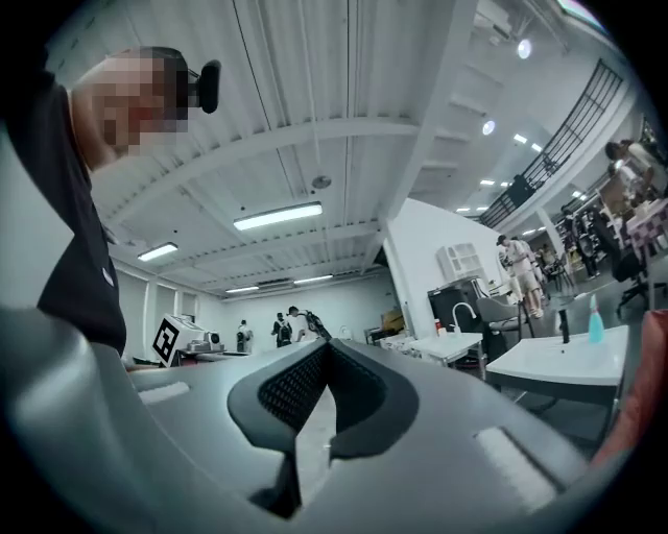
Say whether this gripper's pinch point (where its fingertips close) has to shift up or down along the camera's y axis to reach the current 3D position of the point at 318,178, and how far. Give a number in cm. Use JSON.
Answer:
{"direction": "up", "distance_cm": 83.0}

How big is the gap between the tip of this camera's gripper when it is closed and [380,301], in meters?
5.185

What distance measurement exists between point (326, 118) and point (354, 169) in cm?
71.8

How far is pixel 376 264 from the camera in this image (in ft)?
16.088

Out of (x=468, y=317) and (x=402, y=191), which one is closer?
(x=468, y=317)

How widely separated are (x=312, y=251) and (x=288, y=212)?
192.3cm

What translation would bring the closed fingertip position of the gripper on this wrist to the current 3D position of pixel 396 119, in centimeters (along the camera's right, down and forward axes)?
(61.4, -139.9, 103.4)

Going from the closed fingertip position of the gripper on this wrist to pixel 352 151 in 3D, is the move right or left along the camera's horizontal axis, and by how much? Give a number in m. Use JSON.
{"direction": "right", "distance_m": 0.222}

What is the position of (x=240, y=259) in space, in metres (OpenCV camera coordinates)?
(-2.108, -0.016, 3.302)

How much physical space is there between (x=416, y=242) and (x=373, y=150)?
84.86 inches

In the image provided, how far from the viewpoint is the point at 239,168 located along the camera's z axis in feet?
4.617

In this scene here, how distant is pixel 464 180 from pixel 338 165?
21.521 feet

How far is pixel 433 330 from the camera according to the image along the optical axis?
5.740 ft

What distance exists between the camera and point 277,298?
492.5 cm

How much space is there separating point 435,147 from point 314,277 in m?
6.098

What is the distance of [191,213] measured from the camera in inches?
68.29

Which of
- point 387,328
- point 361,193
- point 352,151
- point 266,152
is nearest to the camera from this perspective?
point 266,152

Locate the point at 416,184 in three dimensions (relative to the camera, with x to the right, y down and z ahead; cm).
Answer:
(351.3, -316.6, 572.2)

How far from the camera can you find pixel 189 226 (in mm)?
1948

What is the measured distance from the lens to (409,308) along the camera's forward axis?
202.0 centimetres

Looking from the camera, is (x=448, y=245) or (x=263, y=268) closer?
(x=448, y=245)

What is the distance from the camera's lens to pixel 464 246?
2.837 metres

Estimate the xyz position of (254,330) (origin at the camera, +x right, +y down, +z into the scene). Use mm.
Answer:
(-2523, 2262, 4503)

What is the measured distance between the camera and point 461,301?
1.456 metres

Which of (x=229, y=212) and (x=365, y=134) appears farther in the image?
(x=229, y=212)

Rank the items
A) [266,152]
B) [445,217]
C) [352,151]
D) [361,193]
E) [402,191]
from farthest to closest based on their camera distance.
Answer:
[445,217] → [361,193] → [402,191] → [352,151] → [266,152]

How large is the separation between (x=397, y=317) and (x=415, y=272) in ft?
4.577
